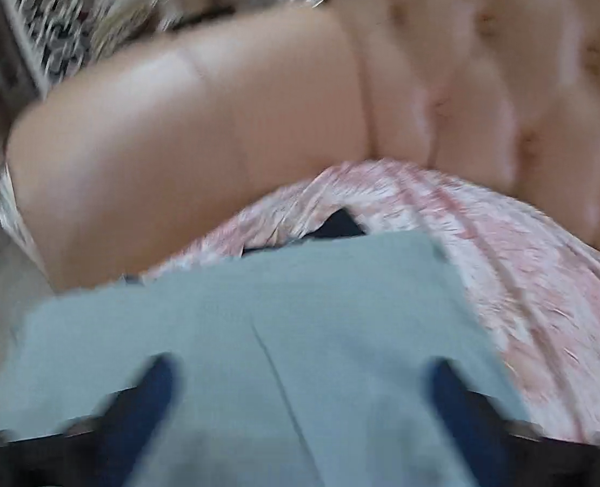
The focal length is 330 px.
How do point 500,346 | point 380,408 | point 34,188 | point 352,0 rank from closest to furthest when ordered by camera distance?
point 380,408 < point 500,346 < point 34,188 < point 352,0

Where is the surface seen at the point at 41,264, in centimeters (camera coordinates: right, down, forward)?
(-30.7, 2.0, 31.2)

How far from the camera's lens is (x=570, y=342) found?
0.179 m

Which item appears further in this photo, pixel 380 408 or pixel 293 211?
pixel 293 211

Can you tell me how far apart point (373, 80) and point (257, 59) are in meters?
0.150

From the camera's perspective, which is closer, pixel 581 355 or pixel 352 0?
pixel 581 355

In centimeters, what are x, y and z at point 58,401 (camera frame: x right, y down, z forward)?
(-14.6, 9.2, 14.5)

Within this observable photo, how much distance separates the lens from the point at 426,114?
0.368 meters

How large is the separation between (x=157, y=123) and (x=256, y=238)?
168 mm

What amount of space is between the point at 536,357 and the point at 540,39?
280 mm

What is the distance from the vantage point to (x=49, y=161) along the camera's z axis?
0.276 meters

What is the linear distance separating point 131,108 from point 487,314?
38.1cm

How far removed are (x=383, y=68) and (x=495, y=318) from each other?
12.64 inches

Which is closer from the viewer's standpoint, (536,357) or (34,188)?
(536,357)

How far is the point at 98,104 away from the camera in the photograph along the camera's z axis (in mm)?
289

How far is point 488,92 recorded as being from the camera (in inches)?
11.33

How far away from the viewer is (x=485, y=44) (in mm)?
258

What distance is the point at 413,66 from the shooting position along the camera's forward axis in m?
0.340

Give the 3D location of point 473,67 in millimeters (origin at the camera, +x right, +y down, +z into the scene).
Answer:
(182, -189, 285)

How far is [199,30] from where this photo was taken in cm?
33.1

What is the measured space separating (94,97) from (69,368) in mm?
277

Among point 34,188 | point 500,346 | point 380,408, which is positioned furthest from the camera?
point 34,188

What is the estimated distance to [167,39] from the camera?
318 mm
